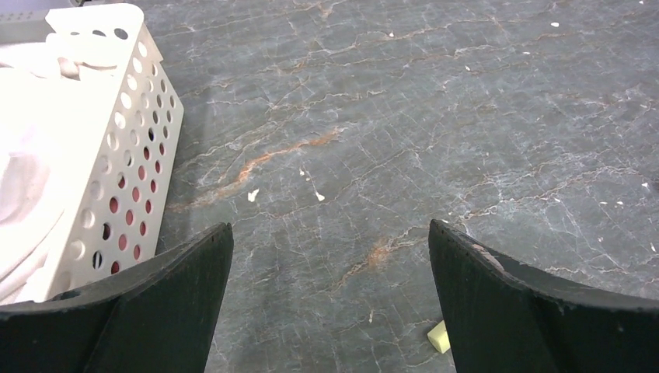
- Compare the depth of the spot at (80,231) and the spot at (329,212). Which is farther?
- the spot at (329,212)
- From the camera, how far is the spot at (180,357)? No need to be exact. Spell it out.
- four inches
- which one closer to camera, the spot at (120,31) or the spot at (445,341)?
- the spot at (445,341)
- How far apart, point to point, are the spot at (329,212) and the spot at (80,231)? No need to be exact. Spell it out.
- five inches
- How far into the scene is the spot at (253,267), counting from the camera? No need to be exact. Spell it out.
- eight inches
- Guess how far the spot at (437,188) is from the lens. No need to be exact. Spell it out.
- nine inches
